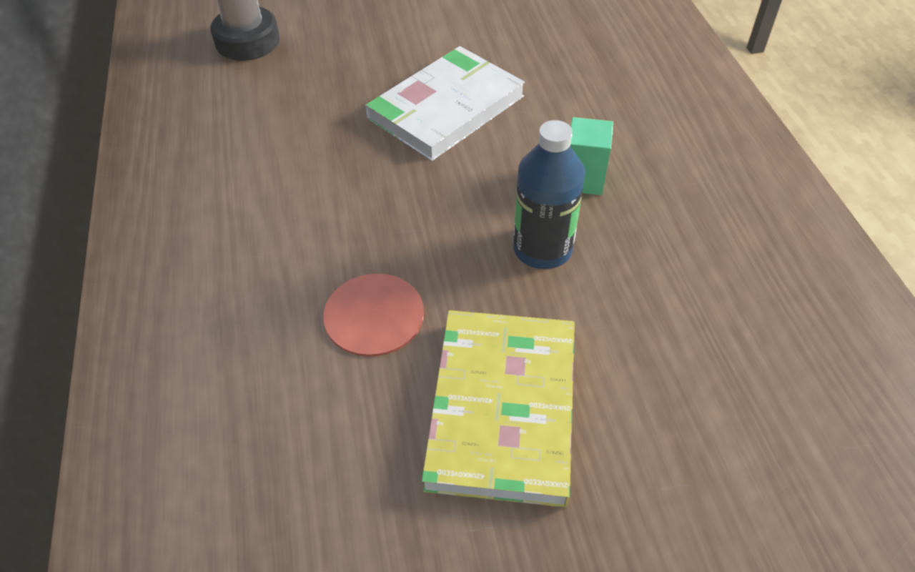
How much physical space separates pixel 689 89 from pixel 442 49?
340 mm

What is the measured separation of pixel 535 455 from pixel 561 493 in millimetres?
40

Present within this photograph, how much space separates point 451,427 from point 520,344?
109mm

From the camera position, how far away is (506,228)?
848 mm

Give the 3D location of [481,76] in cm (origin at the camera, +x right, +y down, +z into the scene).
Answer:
(3.1, -27.2, 98.4)

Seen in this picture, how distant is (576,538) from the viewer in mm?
629

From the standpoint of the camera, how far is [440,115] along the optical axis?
0.94m

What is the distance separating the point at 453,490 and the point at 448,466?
2.2 centimetres

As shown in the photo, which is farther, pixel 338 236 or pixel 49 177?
pixel 49 177

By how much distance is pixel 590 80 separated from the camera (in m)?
1.01

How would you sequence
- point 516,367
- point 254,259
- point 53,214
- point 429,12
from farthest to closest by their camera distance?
1. point 429,12
2. point 53,214
3. point 254,259
4. point 516,367

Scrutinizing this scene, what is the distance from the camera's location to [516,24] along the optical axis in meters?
1.10

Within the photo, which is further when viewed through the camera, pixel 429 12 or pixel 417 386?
pixel 429 12

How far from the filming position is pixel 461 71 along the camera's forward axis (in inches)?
39.05

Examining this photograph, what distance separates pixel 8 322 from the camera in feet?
2.62

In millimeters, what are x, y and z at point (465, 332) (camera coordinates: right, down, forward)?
(8, 45, 733)

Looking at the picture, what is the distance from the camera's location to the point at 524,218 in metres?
0.77
